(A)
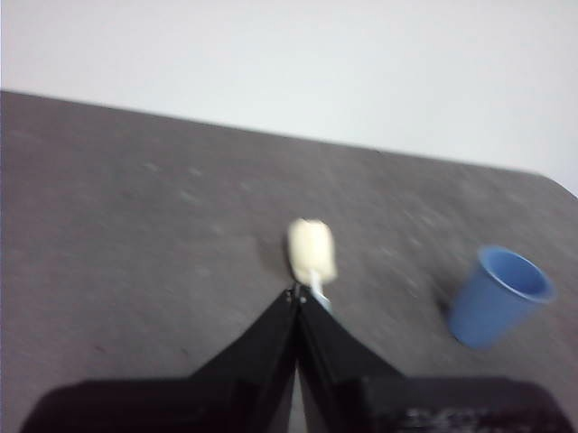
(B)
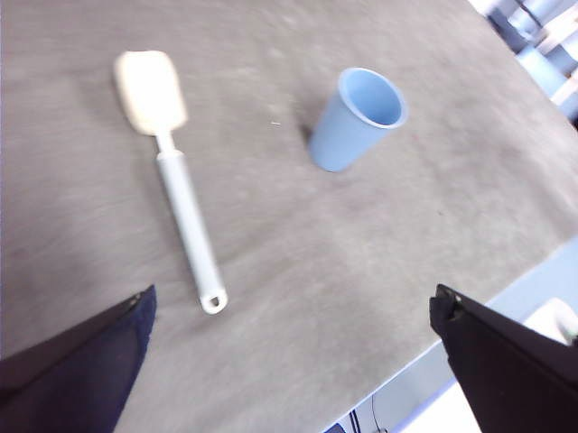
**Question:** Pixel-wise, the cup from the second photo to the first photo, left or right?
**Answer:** Right

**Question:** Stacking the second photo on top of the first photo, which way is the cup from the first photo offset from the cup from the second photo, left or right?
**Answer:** Right

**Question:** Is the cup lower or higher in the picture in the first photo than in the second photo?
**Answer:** Lower

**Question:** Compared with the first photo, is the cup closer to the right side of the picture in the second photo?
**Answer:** No

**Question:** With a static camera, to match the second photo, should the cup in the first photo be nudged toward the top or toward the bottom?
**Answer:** Toward the top

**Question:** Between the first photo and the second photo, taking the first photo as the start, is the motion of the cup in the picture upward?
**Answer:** Yes

